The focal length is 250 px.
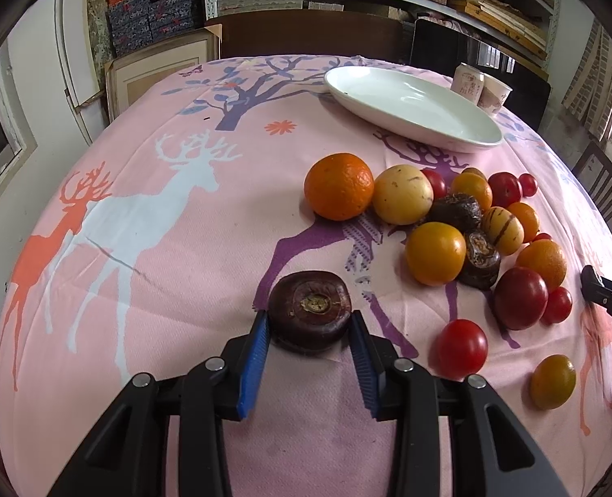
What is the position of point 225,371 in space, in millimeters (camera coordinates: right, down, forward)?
(-27, 40, 72)

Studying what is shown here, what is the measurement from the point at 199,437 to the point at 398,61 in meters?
1.339

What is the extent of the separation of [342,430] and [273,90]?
39.3 centimetres

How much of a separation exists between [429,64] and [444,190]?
1.115 meters

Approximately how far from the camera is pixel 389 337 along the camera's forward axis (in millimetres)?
122

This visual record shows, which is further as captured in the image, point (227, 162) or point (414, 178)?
point (227, 162)

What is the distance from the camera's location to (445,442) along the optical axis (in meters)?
0.085

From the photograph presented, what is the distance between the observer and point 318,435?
0.091 metres

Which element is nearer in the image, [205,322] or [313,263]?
[205,322]

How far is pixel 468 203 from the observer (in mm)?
137

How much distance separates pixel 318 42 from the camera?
0.834 m

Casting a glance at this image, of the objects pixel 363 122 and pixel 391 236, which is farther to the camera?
pixel 363 122

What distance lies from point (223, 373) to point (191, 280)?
7.9cm

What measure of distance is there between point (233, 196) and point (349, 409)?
0.157 meters

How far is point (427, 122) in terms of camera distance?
0.885 feet

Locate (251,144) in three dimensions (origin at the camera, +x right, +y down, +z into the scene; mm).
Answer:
(-51, -99, 219)

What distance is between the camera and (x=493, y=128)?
24.8cm

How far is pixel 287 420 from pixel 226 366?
48mm

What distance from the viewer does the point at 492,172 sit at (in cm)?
22.6

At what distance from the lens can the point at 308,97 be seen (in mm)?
291

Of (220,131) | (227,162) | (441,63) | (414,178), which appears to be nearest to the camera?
(414,178)

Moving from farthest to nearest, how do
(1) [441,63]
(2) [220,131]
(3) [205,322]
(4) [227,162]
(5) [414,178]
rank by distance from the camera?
1. (1) [441,63]
2. (2) [220,131]
3. (4) [227,162]
4. (5) [414,178]
5. (3) [205,322]

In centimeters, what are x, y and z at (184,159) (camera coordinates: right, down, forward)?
(-11.3, -8.4, 20.4)
